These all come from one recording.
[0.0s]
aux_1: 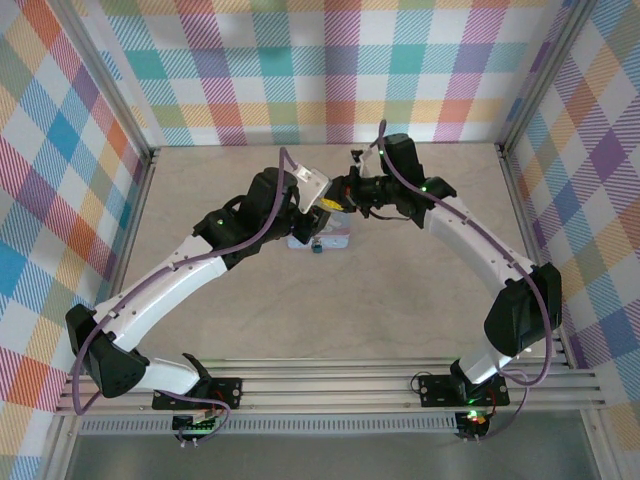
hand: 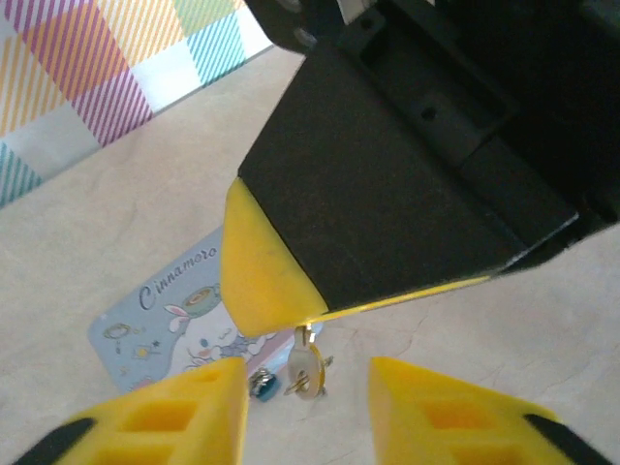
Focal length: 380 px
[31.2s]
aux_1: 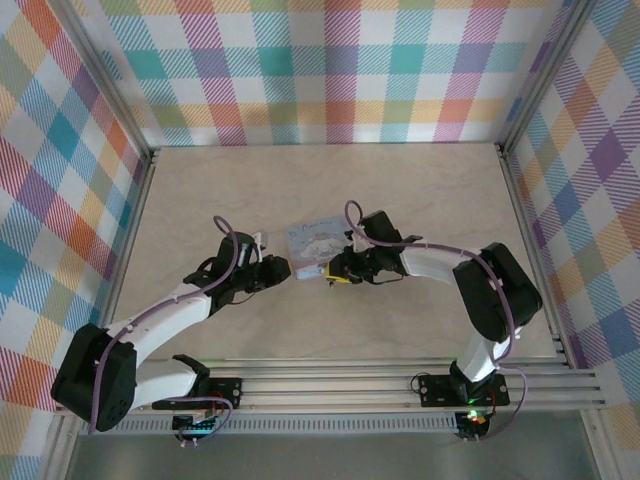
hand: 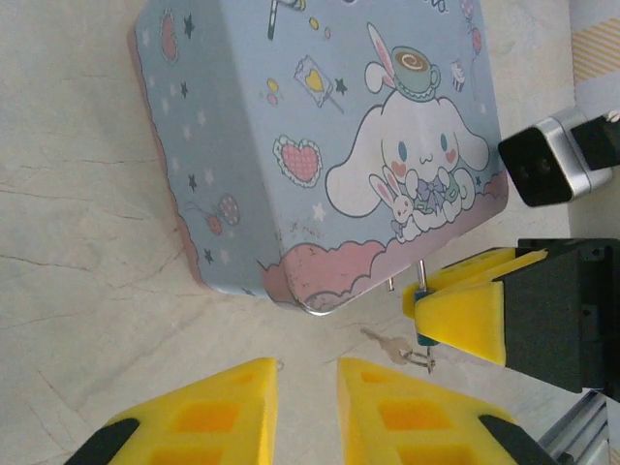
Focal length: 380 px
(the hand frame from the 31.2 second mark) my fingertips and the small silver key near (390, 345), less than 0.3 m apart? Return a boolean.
True
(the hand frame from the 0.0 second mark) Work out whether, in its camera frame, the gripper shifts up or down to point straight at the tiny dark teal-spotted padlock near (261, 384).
Down.
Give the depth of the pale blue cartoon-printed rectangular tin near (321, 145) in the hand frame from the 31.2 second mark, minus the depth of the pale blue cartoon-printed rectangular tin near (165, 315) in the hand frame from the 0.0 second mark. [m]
-0.196 m.
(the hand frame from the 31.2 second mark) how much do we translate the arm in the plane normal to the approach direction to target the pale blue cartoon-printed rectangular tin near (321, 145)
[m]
0.005 m right; 0.042 m up.
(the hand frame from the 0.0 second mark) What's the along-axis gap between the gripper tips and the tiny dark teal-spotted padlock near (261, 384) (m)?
0.170 m.
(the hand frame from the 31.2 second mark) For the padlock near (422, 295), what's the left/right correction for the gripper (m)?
0.057 m right.
